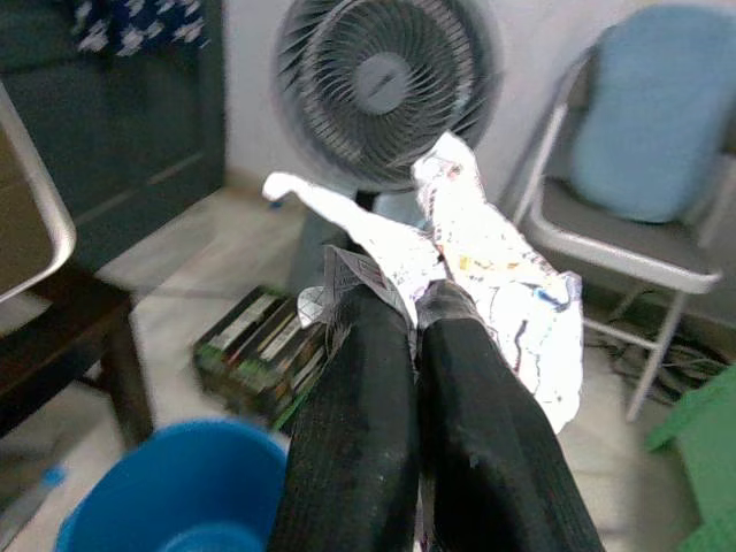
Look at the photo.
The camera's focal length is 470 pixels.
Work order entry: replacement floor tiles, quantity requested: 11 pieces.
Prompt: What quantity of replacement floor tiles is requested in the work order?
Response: The work order requests 11 pieces.

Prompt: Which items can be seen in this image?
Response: The visible items include a fan, a metal-framed chair, a light blue item on the chair, a blue round container, a dark wooden piece of furniture, a box-like object, a green object, some cables, and a white item held by a dark gripper.

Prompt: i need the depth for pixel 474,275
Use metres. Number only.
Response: 0.113

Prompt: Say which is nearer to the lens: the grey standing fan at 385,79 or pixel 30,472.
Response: grey standing fan at 385,79

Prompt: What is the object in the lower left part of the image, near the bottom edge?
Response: It is a blue, open-topped round container that resembles a bucket or basin.

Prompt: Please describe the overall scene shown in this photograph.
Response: The photograph shows an indoor room with a pale tiled floor, in which a dark two-fingered gripper holds a crumpled white item with colored markings. Behind it are household furnishings, including a fan and a metal-framed chair with a light blue item resting on it. A blue container, a dark wooden piece of furniture and a box-like object with green edges are also visible.

